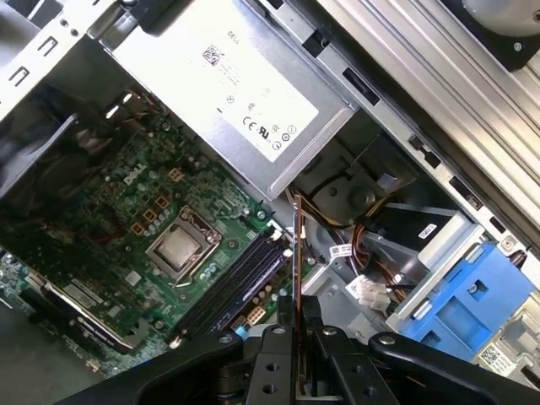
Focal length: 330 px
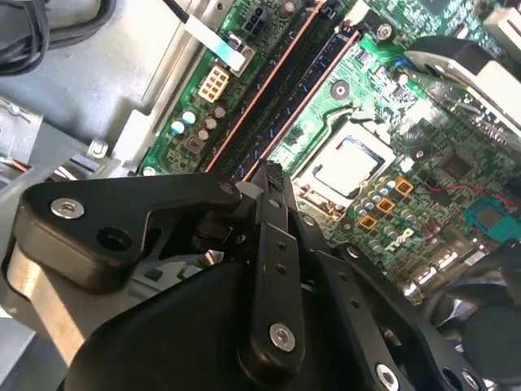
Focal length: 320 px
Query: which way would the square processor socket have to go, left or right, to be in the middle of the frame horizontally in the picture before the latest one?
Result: right
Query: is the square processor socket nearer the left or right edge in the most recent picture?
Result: right
